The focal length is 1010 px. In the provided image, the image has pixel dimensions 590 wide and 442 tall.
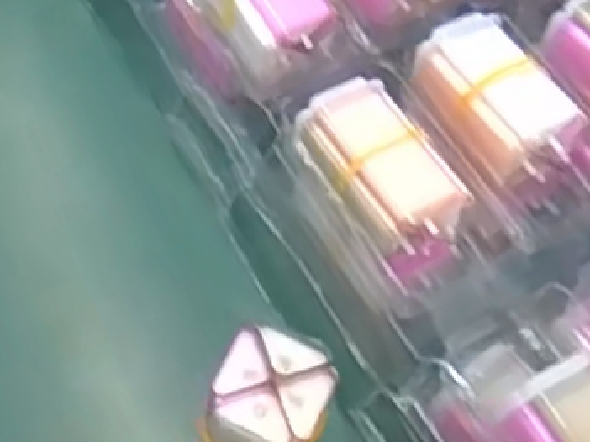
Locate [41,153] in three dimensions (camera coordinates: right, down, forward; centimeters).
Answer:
(-11.3, -3.0, 44.3)

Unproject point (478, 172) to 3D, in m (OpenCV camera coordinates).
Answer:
(0.064, -0.018, 0.365)

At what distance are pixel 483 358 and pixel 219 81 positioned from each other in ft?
0.468

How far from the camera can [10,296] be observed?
433 millimetres

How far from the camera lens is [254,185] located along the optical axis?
370 mm

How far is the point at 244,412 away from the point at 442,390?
0.075 meters

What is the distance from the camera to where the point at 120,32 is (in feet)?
1.436

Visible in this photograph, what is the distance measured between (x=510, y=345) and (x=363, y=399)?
5.3 cm

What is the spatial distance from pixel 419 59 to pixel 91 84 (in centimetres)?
15.2

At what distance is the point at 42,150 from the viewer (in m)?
0.443

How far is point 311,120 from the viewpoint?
1.149 ft

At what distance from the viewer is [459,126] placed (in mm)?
362

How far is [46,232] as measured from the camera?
43.6 cm

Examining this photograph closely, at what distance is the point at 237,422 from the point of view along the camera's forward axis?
30.5cm

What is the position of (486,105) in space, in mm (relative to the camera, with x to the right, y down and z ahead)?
(66, -41, 357)

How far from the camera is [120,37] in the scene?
438 millimetres
